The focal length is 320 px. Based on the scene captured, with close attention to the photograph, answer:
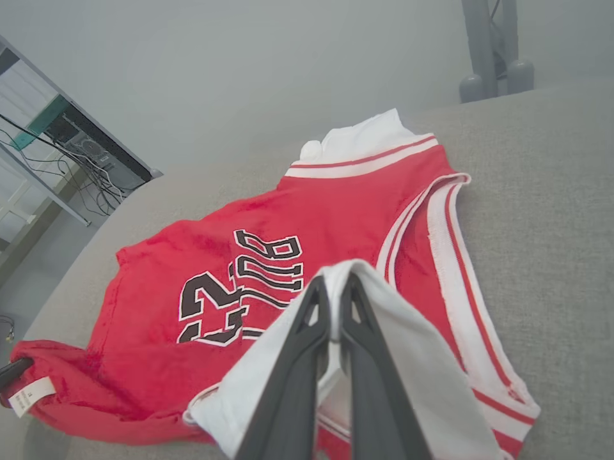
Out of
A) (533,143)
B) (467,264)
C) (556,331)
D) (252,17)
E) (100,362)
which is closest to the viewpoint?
(556,331)

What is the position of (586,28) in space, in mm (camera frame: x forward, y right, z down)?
(427, 400, -292)

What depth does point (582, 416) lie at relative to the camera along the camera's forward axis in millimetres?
124

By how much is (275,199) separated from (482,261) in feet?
0.69

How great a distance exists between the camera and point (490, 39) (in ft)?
1.61

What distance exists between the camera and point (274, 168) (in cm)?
41.6

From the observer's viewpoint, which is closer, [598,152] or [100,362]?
[598,152]

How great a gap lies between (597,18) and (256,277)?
578 mm

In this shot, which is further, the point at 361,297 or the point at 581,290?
the point at 581,290

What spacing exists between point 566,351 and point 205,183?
47.9 cm

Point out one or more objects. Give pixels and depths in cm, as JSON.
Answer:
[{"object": "metal stand", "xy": [490, 44], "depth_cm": 49.8}]

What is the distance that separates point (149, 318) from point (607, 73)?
0.71 metres

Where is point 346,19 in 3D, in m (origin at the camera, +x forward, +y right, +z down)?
(0.542, 0.067, -0.350)

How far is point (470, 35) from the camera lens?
49.4 cm

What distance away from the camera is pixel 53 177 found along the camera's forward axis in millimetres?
1885

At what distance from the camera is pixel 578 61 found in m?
0.46

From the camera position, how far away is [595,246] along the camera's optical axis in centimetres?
16.5

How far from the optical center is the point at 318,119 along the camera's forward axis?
2.340ft
